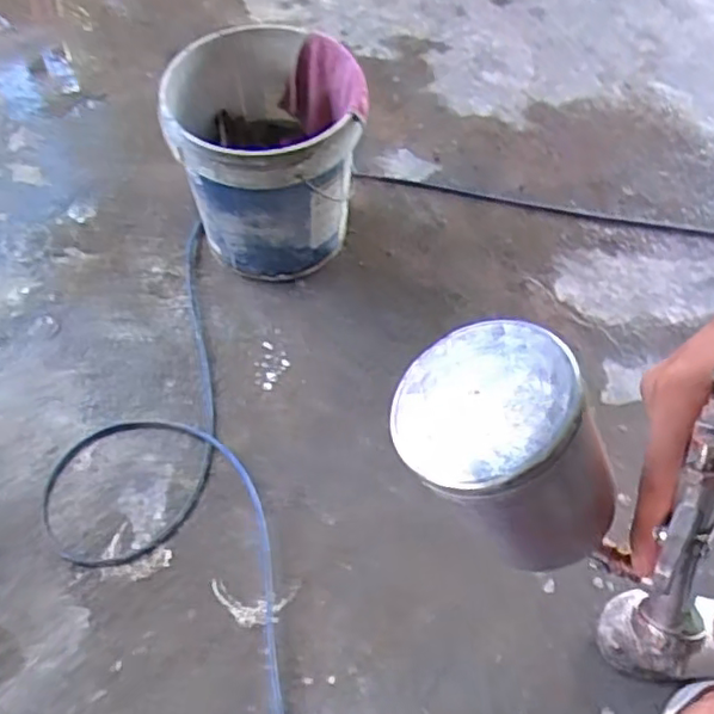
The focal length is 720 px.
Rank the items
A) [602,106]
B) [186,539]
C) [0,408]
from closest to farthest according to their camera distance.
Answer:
1. [186,539]
2. [0,408]
3. [602,106]

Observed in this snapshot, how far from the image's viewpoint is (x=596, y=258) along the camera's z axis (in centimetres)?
141.7

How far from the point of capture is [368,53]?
1.93 meters

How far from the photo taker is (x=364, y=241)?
1.46 m

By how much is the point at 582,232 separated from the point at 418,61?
0.74m

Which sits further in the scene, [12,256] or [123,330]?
[12,256]

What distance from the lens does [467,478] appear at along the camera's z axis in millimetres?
268

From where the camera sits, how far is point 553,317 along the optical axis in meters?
1.35

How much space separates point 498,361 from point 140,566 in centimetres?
93.3

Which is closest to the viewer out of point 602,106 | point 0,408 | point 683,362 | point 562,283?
point 683,362

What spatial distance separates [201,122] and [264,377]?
49.0 centimetres

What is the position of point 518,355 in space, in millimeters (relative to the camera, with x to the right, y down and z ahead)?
(64, -1, 288)

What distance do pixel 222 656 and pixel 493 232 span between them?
3.022ft

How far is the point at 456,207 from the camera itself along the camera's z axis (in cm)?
151.6

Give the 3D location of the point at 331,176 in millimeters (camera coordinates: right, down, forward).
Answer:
(-42, -298, 1188)

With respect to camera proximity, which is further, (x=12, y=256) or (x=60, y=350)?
(x=12, y=256)

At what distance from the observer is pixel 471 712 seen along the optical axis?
37.49 inches

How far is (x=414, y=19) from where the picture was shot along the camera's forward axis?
2020mm

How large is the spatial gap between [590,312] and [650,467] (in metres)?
1.08

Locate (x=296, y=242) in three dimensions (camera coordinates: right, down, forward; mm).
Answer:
(-109, -207, 1310)

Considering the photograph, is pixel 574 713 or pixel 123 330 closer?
pixel 574 713

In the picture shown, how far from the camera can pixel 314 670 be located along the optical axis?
0.99 m

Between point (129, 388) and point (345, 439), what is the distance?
39.6cm
